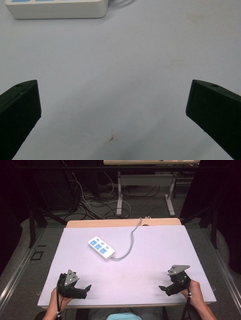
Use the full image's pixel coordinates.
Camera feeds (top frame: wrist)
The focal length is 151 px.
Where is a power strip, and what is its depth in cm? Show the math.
Location: (55, 8)
Endpoints: (7, 9), (107, 9)
Size in the image = 107 - 7 = 100 px
Real size ≈ 16.4 cm
Depth = focal length × real size / size in the image = 151 × 16.4 / 100 = 24.8 cm
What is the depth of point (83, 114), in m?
0.159
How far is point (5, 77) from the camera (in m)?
0.199
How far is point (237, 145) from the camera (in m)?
0.067
